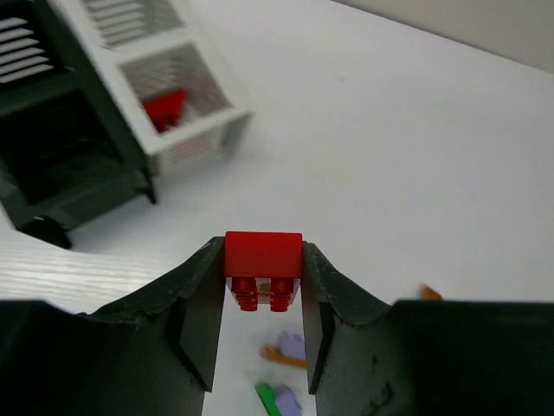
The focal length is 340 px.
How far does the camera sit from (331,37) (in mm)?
538

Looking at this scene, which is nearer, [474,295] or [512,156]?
[474,295]

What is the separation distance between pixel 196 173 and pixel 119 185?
134 mm

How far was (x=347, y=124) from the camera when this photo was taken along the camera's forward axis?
50.9 centimetres

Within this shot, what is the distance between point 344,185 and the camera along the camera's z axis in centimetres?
48.2

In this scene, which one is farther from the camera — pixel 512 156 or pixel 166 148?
pixel 512 156

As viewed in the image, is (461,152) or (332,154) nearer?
(332,154)

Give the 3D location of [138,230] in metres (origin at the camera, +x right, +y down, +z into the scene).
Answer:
(-0.159, 0.022, 0.391)

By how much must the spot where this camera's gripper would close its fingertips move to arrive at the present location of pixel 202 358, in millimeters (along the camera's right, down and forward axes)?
(-16, 27, -49)

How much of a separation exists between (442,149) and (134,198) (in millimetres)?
470

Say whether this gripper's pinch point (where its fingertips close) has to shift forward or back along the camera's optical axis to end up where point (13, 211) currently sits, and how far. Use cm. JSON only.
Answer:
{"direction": "forward", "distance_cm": 9.7}

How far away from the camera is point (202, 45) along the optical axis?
12.74 inches

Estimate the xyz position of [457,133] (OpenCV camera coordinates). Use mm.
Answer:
(303, -131, 567)

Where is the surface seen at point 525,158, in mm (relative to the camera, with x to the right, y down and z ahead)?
(440, -94, 597)

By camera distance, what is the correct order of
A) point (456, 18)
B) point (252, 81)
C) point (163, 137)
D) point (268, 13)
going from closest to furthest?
point (163, 137) < point (252, 81) < point (268, 13) < point (456, 18)

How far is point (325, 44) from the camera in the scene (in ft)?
1.75

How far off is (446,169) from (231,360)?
0.43 metres

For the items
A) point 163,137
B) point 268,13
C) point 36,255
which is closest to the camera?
point 163,137

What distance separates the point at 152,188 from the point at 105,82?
0.336ft

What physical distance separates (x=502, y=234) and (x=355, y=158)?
276 mm

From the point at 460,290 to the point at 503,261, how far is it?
0.10 metres

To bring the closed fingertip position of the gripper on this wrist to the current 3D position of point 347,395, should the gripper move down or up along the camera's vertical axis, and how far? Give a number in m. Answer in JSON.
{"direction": "down", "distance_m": 0.018}

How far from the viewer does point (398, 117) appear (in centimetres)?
54.0

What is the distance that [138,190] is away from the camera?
0.35m

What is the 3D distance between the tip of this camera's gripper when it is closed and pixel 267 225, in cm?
28.7

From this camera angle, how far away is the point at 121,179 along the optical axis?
0.28 m

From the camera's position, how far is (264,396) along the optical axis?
1.177 ft
